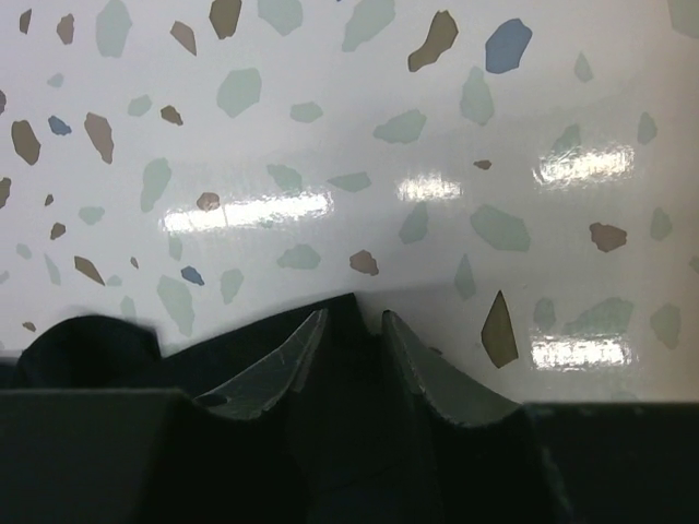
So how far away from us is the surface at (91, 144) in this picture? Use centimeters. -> 17.4
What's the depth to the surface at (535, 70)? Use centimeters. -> 12.7
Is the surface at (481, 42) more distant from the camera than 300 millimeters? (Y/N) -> N
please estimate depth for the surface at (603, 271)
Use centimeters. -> 13.4
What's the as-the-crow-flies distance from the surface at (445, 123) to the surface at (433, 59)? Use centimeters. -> 2.0
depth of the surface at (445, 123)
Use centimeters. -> 13.7
